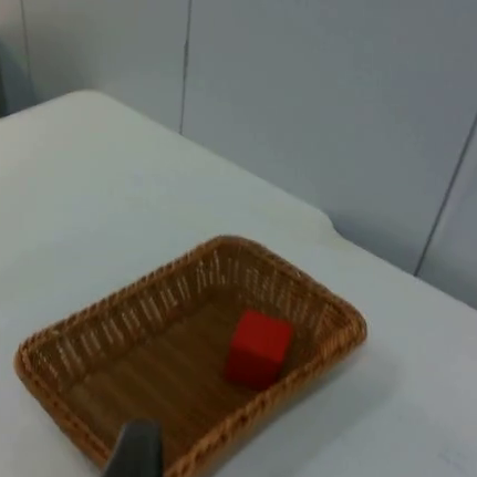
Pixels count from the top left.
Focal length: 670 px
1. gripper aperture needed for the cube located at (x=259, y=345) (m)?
0.048 meters
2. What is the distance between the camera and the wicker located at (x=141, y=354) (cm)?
66.5 centimeters
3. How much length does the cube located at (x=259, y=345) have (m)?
0.068 meters
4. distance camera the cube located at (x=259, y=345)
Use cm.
60.2 centimeters
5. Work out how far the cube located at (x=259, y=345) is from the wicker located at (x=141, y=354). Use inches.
4.9 inches
